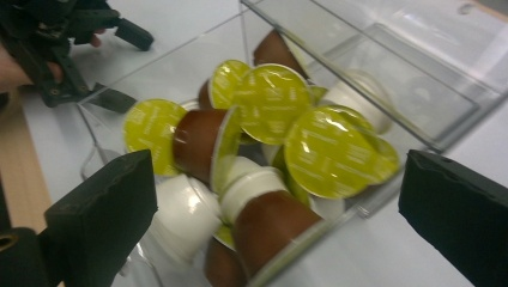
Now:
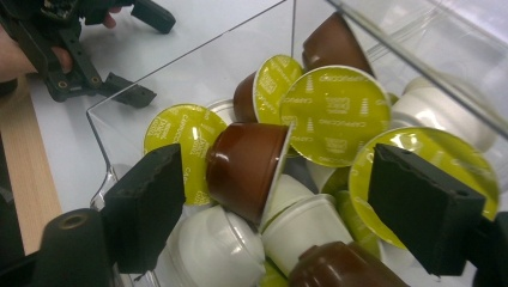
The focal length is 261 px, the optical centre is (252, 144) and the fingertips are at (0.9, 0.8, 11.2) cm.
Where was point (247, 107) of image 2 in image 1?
[206, 100]
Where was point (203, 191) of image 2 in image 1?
[170, 165]
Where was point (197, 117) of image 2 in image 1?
[167, 109]
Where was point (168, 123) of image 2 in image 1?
[143, 113]
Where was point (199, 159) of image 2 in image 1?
[167, 140]
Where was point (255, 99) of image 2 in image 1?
[212, 93]
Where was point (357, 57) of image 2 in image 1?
[291, 60]
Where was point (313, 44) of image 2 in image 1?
[259, 52]
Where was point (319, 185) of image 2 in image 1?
[269, 162]
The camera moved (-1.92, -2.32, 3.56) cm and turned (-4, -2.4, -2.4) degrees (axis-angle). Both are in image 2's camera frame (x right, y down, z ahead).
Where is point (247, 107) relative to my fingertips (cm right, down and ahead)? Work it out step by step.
Same point in image 1: (206, 100)
Lens distortion: small
Corrected for the turn = (206, 100) rotated by (4, 2.4, 2.4) degrees = (219, 80)
Disparity in x = 219 - 247 = -28 px
Pixels from centre = 219 - 252 = -33 px
Depth = (focal length * move right - pixels from centre * move ahead) / disparity = (261 * (-1.92) - (-33) * 3.56) / (-28) = (-501.12 - (-117.48)) / (-28) = -383.64 / (-28) = 13.7 cm
Right of the camera = (x - centre x) * depth / focal length = (247 - 252) * 13.7 / 261 = -0.3 cm
Down from the camera = (y - centre y) * depth / focal length = (107 - 144) * 13.7 / 261 = -1.9 cm
From the fingertips = (right, down, depth) - fingertips = (-0.3, -1.9, 13.7) - (0.9, 0.8, 11.2) = (-1.2, -2.7, 2.5) cm
Would closing now pinch that exact spot? no
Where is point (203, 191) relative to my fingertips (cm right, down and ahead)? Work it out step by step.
Same point in image 1: (170, 165)
Lens distortion: small
Corrected for the turn = (170, 165) rotated by (4, 2.4, 2.4) degrees = (182, 143)
Disparity in y = 143 - 191 = -48 px
Pixels from centre = 143 - 144 = -1 px
Depth = (focal length * move down - pixels from centre * move ahead) / disparity = (261 * (-2.32) - (-1) * 3.56) / (-48) = (-605.52 - (-3.56)) / (-48) = -601.96 / (-48) = 12.5 cm
Right of the camera = (x - centre x) * depth / focal length = (203 - 252) * 12.5 / 261 = -2.3 cm
Down from the camera = (y - centre y) * depth / focal length = (191 - 144) * 12.5 / 261 = 2.3 cm
From the fingertips = (right, down, depth) - fingertips = (-2.3, 2.3, 12.5) - (0.9, 0.8, 11.2) = (-3.2, 1.5, 1.3) cm
Would closing now pinch that exact spot? no
